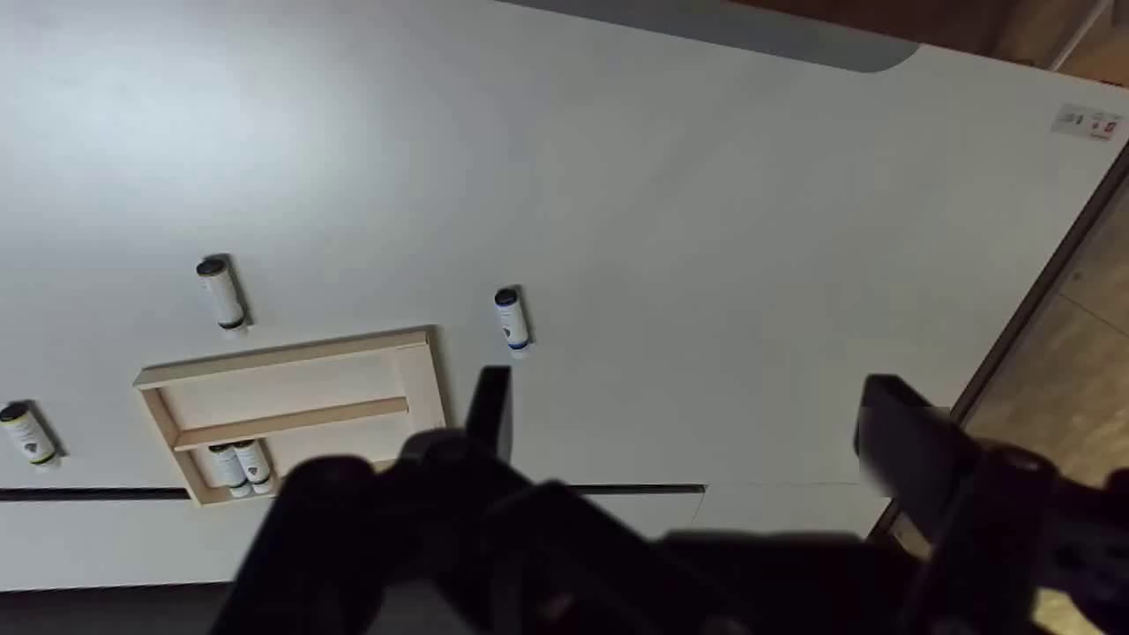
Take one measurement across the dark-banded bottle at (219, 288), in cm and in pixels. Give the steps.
Physical size: about 8.1 cm
Edges: (207, 257), (238, 335)
Size in pixels = sqrt((238 - 207)^2 + (335 - 257)^2) = 84 px
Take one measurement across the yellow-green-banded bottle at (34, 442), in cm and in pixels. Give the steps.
Physical size: about 8.1 cm
Edges: (6, 405), (53, 468)
Size in pixels = sqrt((53 - 6)^2 + (468 - 405)^2) = 79 px
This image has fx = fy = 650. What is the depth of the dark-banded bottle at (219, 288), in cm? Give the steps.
Depth = focal length * physical size / size in pixels = 650 * 8.1 / 84 = 62.7 cm
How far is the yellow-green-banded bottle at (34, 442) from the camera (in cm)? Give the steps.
Depth = focal length * physical size / size in pixels = 650 * 8.1 / 79 = 66.6 cm
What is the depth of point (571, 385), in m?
0.775
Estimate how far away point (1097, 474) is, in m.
2.604
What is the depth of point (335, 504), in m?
0.099
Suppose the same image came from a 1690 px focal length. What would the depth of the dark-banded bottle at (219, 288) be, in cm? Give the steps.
Depth = focal length * physical size / size in pixels = 1690 * 8.1 / 84 = 163.0 cm
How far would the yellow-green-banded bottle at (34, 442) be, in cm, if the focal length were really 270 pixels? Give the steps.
Depth = focal length * physical size / size in pixels = 270 * 8.1 / 79 = 27.7 cm
